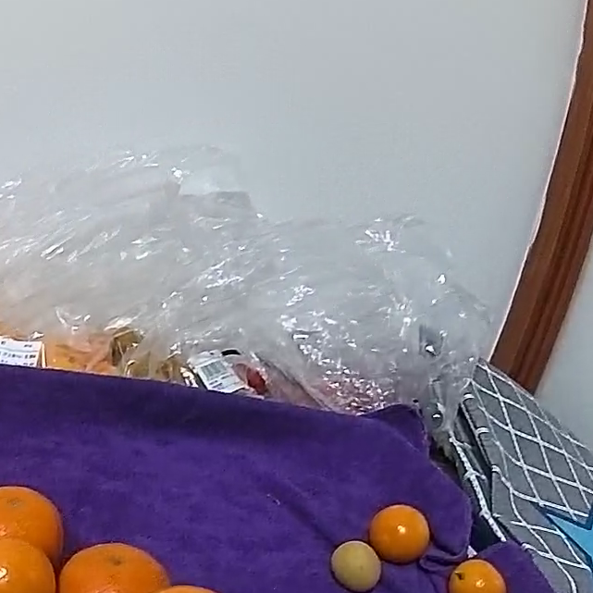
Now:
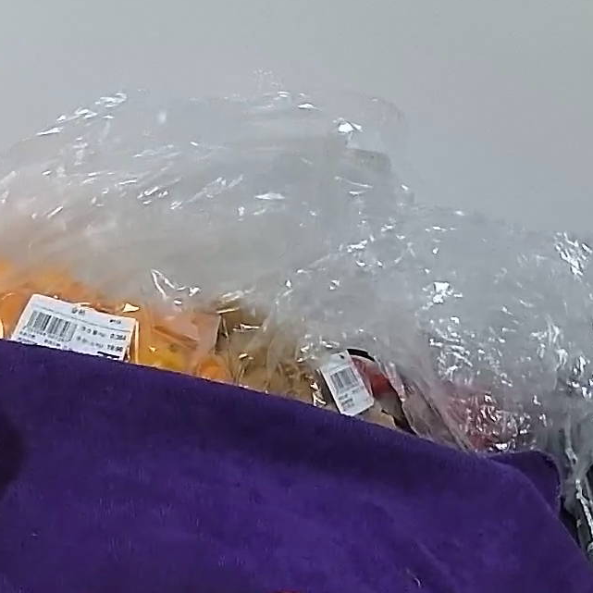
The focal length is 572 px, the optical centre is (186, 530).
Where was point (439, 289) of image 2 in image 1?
[296, 290]
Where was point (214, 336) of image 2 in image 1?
[107, 351]
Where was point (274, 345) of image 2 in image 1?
[154, 351]
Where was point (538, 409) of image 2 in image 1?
[397, 372]
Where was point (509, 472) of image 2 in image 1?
[370, 423]
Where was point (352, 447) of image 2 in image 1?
[218, 413]
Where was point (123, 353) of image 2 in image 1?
[33, 364]
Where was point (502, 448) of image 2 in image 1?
[369, 408]
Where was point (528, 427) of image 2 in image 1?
[392, 389]
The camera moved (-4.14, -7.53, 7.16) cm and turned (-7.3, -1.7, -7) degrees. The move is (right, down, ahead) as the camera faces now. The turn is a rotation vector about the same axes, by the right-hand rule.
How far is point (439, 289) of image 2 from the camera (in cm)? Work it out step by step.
Same point in image 1: (296, 290)
Lens distortion: too large to triangulate
Estimated depth ≈ 33.2 cm
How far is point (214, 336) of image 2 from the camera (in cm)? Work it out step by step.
Same point in image 1: (107, 351)
Lens distortion: too large to triangulate
Estimated depth ≈ 29.8 cm
